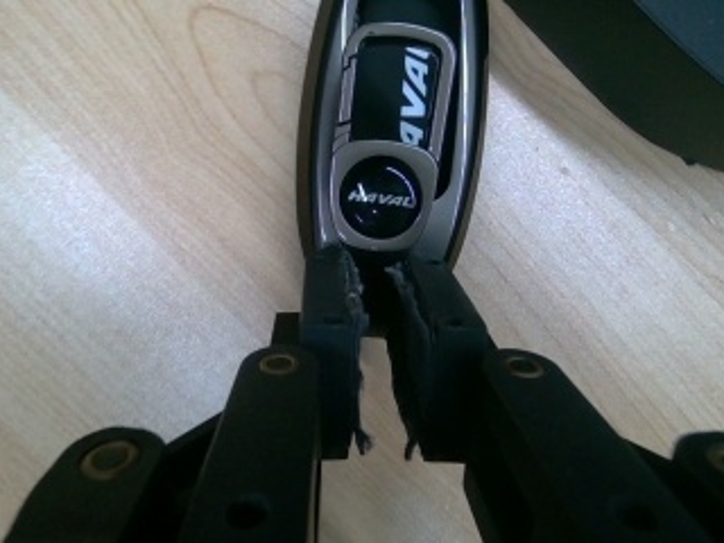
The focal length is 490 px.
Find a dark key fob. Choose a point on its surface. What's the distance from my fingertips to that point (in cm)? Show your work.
Where the fingertips would meet: at (370, 300), depth ≈ 11.2 cm
Dark key fob: at (394, 89), depth ≈ 8.7 cm
Ahead = object depth - fingertip depth = 8.7 - 11.2 = -2.5 cm
Right of the fingertips ≈ 0.2 cm
Down from the fingertips ≈ -3.9 cm
Distance = sqrt(ahead^2 + right^2 + down^2) = sqrt((-2.5)^2 + 0.2^2 + (-3.9)^2) = 4.6 cm
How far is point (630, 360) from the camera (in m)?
0.129
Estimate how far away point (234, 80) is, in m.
0.121
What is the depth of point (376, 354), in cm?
10.7
